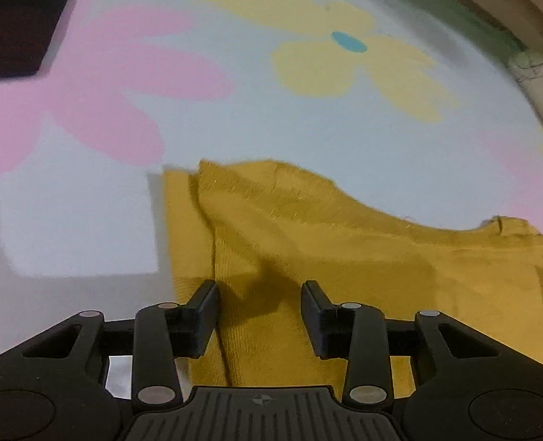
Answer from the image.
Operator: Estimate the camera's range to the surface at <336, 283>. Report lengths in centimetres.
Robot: about 18.7 centimeters
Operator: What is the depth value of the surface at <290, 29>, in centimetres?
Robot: about 34.2 centimeters
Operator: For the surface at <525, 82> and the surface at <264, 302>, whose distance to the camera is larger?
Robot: the surface at <525, 82>
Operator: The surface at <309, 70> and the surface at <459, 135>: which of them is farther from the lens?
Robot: the surface at <459, 135>
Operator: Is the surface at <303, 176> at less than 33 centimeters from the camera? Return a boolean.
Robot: true
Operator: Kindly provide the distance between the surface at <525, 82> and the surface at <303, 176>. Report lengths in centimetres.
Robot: about 74.8 centimeters
